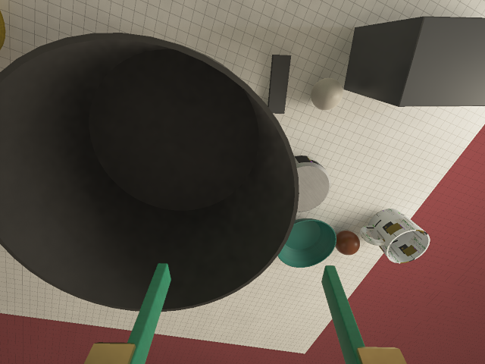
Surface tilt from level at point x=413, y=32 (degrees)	90
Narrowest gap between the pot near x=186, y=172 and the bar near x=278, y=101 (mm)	13
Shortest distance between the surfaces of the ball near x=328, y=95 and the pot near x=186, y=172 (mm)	71
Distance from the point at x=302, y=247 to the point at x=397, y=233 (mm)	154
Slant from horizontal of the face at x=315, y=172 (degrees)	1
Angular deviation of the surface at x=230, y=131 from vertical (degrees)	90
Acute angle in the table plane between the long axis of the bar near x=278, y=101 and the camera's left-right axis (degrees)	87
